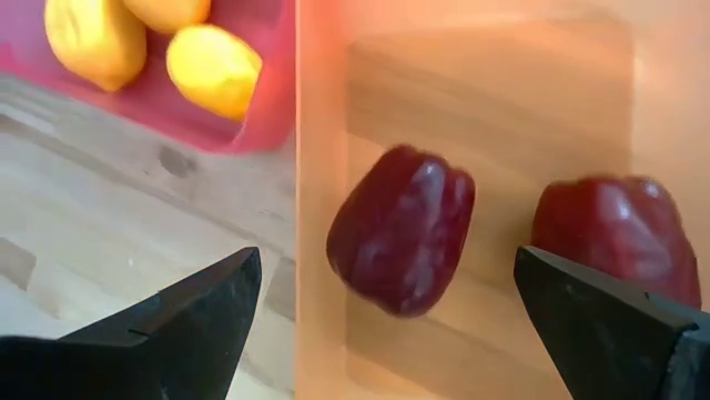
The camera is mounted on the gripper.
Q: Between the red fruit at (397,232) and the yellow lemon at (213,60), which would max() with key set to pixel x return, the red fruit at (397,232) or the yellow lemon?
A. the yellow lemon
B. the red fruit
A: B
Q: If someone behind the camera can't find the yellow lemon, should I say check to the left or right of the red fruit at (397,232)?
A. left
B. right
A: A
